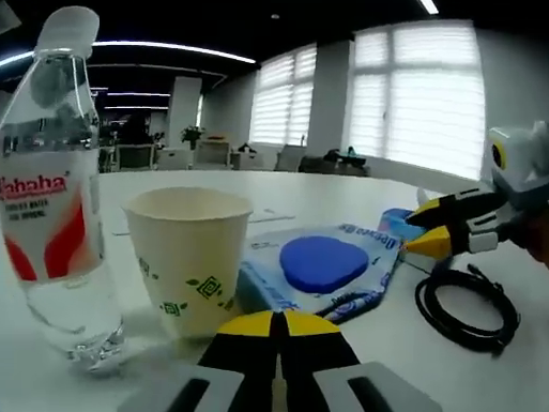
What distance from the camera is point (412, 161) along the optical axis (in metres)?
1.984

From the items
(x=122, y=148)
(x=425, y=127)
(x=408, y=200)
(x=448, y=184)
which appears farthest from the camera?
(x=122, y=148)

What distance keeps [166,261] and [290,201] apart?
16.98 inches

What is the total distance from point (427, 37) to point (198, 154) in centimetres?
321.6

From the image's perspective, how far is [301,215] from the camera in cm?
41.3

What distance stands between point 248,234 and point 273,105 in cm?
431.7

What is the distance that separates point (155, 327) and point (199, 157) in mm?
3016

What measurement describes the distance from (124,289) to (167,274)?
98 millimetres

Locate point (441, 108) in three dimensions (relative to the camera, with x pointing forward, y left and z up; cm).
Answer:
(161.6, -162.4, 96.0)

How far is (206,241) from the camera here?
9.7 centimetres

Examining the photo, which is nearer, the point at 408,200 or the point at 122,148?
the point at 408,200

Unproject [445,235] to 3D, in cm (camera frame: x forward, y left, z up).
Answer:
(16.7, -16.0, -2.8)

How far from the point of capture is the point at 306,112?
3.364 meters

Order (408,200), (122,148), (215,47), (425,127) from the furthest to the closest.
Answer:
1. (215,47)
2. (122,148)
3. (425,127)
4. (408,200)

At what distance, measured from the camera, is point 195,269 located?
0.099 meters

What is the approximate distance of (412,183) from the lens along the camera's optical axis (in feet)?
6.536

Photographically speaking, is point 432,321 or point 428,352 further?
point 432,321

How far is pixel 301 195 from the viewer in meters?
0.593

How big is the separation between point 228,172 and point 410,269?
749 mm

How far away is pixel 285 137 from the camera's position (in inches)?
152.27

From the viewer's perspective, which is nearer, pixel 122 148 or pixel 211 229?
pixel 211 229

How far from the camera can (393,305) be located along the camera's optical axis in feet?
0.551

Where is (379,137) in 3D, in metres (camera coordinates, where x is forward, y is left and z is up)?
(2.310, -1.194, 0.786)
